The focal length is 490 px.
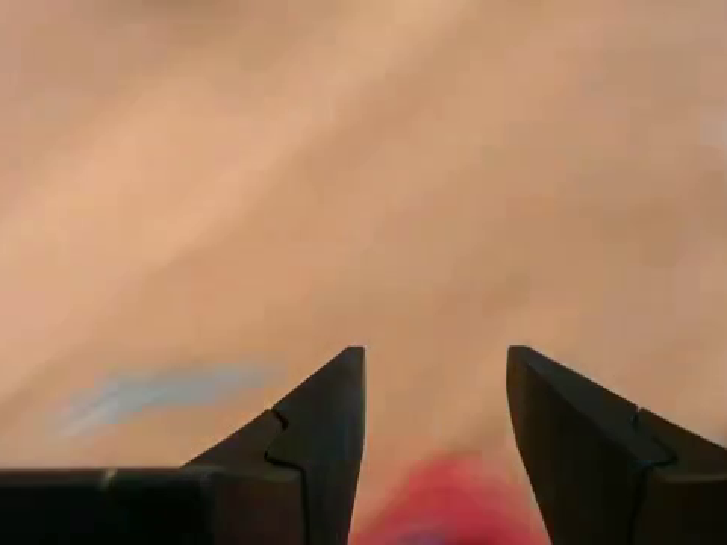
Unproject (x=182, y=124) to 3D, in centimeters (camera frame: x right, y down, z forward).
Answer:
(-12.4, -10.2, 34.5)

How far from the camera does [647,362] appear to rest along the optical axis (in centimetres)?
39.8

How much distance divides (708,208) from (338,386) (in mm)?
457

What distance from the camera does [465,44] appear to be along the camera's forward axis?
381 millimetres

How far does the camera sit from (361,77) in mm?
366

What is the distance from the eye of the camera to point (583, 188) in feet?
1.291

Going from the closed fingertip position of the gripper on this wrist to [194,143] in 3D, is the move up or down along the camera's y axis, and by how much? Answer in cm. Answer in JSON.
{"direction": "up", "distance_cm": 11.0}

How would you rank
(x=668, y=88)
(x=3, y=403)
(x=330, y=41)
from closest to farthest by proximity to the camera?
(x=3, y=403) → (x=330, y=41) → (x=668, y=88)

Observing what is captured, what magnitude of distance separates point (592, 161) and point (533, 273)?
108 mm

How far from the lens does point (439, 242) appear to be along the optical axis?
37.1 centimetres

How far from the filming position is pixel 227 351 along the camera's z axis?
34.4cm

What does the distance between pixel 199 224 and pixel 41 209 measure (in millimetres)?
98

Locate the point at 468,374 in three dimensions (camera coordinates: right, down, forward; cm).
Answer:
(8.1, 7.8, 37.2)

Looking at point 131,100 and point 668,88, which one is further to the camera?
point 668,88

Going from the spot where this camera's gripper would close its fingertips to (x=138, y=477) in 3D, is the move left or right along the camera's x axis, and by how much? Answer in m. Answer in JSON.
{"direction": "left", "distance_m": 0.032}

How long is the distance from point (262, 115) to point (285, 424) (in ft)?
1.048

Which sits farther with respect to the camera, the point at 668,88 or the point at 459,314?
the point at 668,88

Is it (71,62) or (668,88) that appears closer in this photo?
(71,62)

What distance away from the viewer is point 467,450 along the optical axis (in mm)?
369

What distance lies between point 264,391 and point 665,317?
334 mm

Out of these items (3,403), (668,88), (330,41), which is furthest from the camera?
(668,88)

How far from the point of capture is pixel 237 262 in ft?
1.140

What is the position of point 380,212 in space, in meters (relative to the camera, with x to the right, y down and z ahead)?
(0.013, -0.044, 0.365)

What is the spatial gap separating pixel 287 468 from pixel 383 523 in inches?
13.35

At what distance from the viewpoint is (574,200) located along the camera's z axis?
1.284 ft

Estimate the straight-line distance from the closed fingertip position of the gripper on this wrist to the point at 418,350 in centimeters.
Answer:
26.1

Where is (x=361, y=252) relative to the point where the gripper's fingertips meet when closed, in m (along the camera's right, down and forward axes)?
(-0.017, -0.035, 0.253)
